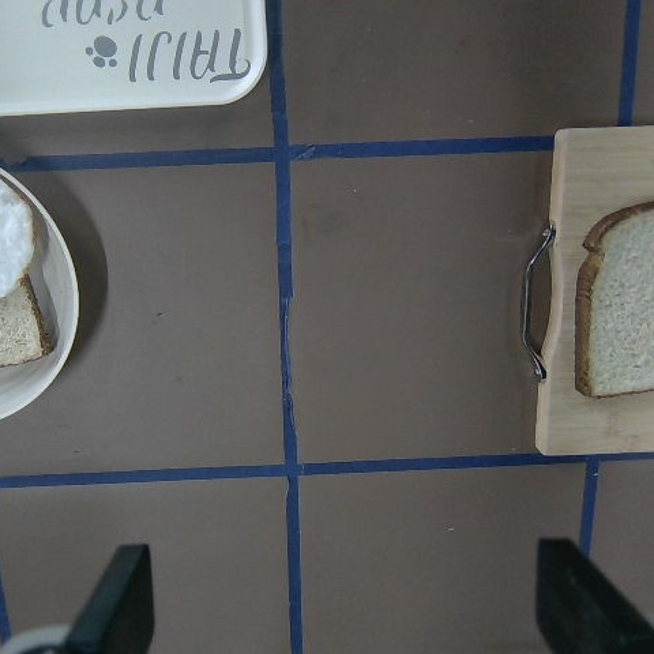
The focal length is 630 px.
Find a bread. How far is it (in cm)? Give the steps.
Position in the image: (651, 275)
Edge pixels: (650, 202), (650, 390)
Span in pixels = 390 - 202 = 188 px
Actual span: about 13.3 cm
Depth = focal length * actual span / span in pixels = 630 * 13.3 / 188 = 44.6 cm
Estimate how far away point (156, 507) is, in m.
0.497
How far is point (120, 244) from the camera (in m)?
0.446
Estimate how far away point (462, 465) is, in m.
0.494
